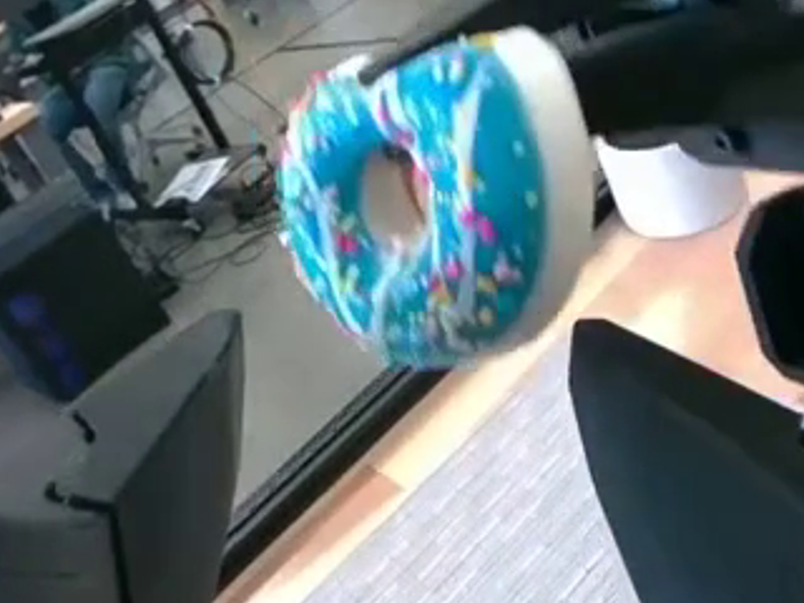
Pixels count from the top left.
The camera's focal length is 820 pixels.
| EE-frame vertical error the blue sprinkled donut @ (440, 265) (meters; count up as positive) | 0.015 |
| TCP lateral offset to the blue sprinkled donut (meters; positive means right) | 0.002 |
